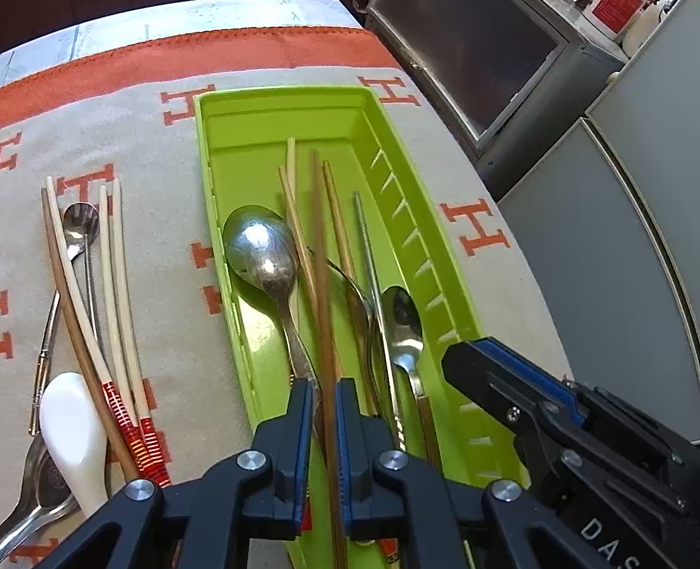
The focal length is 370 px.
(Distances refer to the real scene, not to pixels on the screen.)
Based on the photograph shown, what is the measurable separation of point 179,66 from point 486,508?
346mm

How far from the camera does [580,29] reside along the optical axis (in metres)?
0.38

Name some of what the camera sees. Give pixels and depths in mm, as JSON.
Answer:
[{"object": "dark wooden chopstick", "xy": [322, 296], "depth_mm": 190}, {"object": "green tray", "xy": [276, 100], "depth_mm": 207}]

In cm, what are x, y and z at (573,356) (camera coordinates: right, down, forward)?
(40.3, 12.6, 55.9)

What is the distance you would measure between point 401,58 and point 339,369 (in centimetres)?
84.2

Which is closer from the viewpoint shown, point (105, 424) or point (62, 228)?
point (105, 424)

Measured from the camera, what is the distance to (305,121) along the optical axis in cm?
22.8

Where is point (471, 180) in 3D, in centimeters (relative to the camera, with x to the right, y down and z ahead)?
(10.0, -8.4, 27.8)

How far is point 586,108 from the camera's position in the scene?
47.9 cm

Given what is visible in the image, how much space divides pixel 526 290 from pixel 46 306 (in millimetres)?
319

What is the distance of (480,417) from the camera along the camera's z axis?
0.17 metres

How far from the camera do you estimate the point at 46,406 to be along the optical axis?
128 millimetres

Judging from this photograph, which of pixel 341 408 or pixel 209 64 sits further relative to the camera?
pixel 209 64

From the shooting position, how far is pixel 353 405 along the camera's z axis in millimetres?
101

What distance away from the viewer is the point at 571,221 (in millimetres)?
525

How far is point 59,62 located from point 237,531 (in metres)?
0.42

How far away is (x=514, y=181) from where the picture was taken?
68.1cm

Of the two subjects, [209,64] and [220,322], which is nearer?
[220,322]
